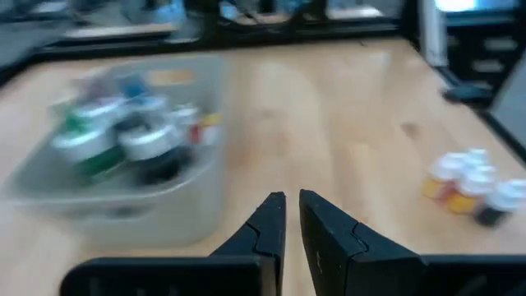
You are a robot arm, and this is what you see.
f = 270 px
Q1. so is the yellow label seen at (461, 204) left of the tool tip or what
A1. No.

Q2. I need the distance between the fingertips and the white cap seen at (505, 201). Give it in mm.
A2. 194

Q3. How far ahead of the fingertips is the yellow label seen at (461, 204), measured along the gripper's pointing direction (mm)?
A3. 99

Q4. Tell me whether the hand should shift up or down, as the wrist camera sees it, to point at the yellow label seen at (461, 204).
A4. down

